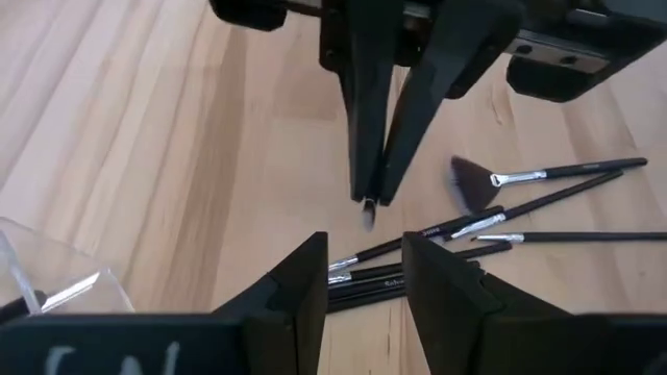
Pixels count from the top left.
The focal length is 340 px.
- Would the test x > width / 2 evaluate to true for the slim dark makeup brush at (477, 183)?
a: yes
b: no
- a
- If I poke the long dark handle at (589, 168) on its right side, will it slide toward the centre of the photo?
a: yes
b: no
- a
- Once the image is turned upside down by a half-turn rotation, is the long dark handle at (589, 168) on the right or left of the slim dark makeup brush at (477, 183)?
a: right
b: left
- b
